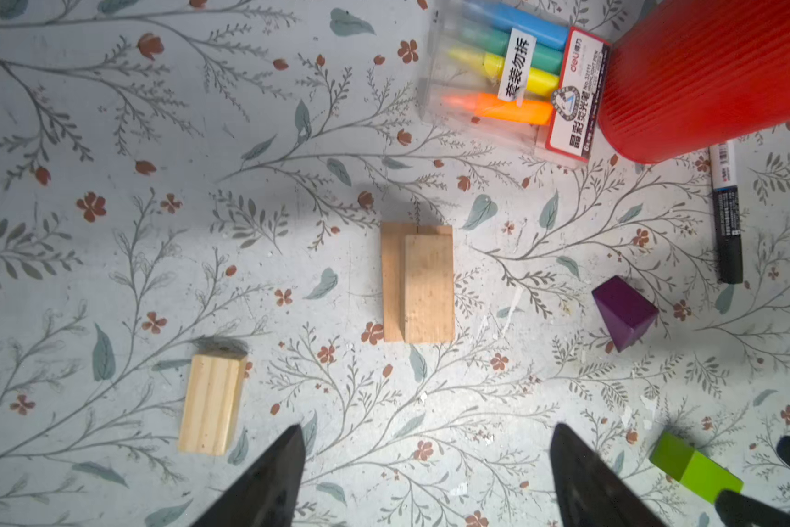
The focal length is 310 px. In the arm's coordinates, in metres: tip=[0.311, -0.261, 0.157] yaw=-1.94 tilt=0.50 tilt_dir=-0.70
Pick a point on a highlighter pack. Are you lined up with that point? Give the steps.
Highlighter pack: at (516, 69)
Where the gripper would land: (390, 339)
Gap right in the picture ≈ 0.091 m
Gap up in the picture ≈ 0.188 m
Picture right, in the arm's axes = (cos(yaw), sin(yaw)) = (cos(-1.94), sin(-1.94)) = (-0.361, -0.933)
Picture up, in the arm's axes = (-sin(yaw), cos(yaw)) = (0.933, -0.361)
Move = gap right × picture right + gap up × picture up = 0.091 × (-0.361, -0.933) + 0.188 × (0.933, -0.361) = (0.143, -0.153) m
Target = tip + move = (0.311, -0.261) + (0.143, -0.153) = (0.454, -0.414) m
Distance to move = √(0.143² + (-0.153)²) = 0.209 m
Lined up (within 0.02 m)? 0.209 ≥ 0.02, so no
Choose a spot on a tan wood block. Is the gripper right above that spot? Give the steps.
Tan wood block: at (217, 372)
Where the gripper would land: (390, 339)
Gap right in the picture ≈ -0.115 m
Gap up in the picture ≈ -0.012 m
Picture right, in the arm's axes = (cos(yaw), sin(yaw)) = (cos(-1.94), sin(-1.94)) = (-0.361, -0.933)
Picture up, in the arm's axes = (-sin(yaw), cos(yaw)) = (0.933, -0.361)
Move = gap right × picture right + gap up × picture up = -0.115 × (-0.361, -0.933) + (-0.012) × (0.933, -0.361) = (0.030, 0.112) m
Target = tip + move = (0.311, -0.261) + (0.030, 0.112) = (0.341, -0.149) m
Distance to move = √(0.030² + 0.112²) = 0.116 m
Lined up (within 0.02 m)? 0.116 ≥ 0.02, so no
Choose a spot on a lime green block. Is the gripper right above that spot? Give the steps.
Lime green block: at (675, 457)
Where the gripper would land: (390, 339)
Gap right in the picture ≈ 0.240 m
Gap up in the picture ≈ -0.101 m
Picture right, in the arm's axes = (cos(yaw), sin(yaw)) = (cos(-1.94), sin(-1.94)) = (-0.361, -0.933)
Picture up, in the arm's axes = (-sin(yaw), cos(yaw)) = (0.933, -0.361)
Move = gap right × picture right + gap up × picture up = 0.240 × (-0.361, -0.933) + (-0.101) × (0.933, -0.361) = (-0.181, -0.187) m
Target = tip + move = (0.311, -0.261) + (-0.181, -0.187) = (0.130, -0.448) m
Distance to move = √((-0.181)² + (-0.187)²) = 0.260 m
Lined up (within 0.02 m)? 0.260 ≥ 0.02, so no
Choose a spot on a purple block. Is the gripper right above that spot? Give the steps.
Purple block: at (630, 312)
Where the gripper would land: (390, 339)
Gap right in the picture ≈ 0.189 m
Gap up in the picture ≈ 0.016 m
Picture right, in the arm's axes = (cos(yaw), sin(yaw)) = (cos(-1.94), sin(-1.94)) = (-0.361, -0.933)
Picture up, in the arm's axes = (-sin(yaw), cos(yaw)) = (0.933, -0.361)
Move = gap right × picture right + gap up × picture up = 0.189 × (-0.361, -0.933) + 0.016 × (0.933, -0.361) = (-0.053, -0.182) m
Target = tip + move = (0.311, -0.261) + (-0.053, -0.182) = (0.258, -0.443) m
Distance to move = √((-0.053)² + (-0.182)²) = 0.190 m
Lined up (within 0.02 m)? 0.190 ≥ 0.02, so no
